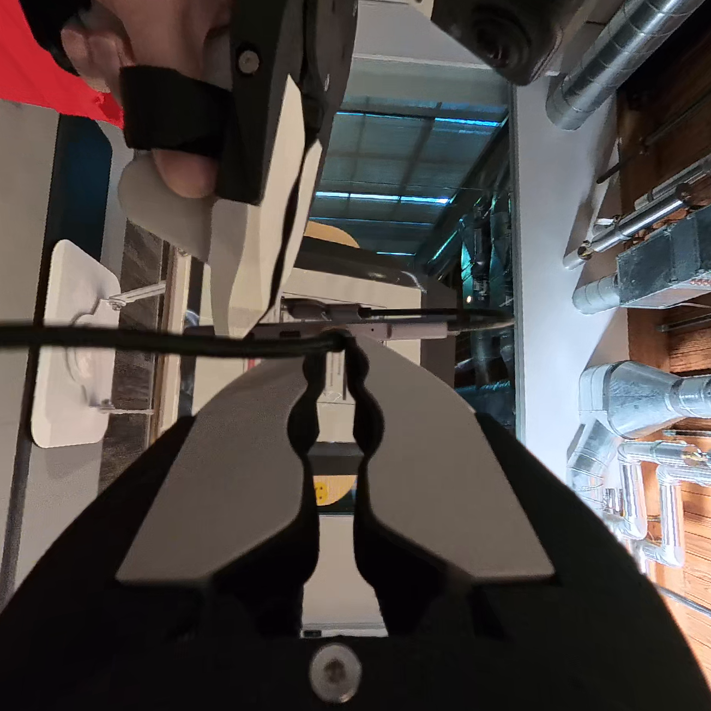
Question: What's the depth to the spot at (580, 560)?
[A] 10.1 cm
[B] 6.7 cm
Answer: B

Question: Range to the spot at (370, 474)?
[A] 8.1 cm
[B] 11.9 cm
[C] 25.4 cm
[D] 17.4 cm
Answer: A

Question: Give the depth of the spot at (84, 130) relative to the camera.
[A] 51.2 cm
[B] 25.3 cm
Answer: A

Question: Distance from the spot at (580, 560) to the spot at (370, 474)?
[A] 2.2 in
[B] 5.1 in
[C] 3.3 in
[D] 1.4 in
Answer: D

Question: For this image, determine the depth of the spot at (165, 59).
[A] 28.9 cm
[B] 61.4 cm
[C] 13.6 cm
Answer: C

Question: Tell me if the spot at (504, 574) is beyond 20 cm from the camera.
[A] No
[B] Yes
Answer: A

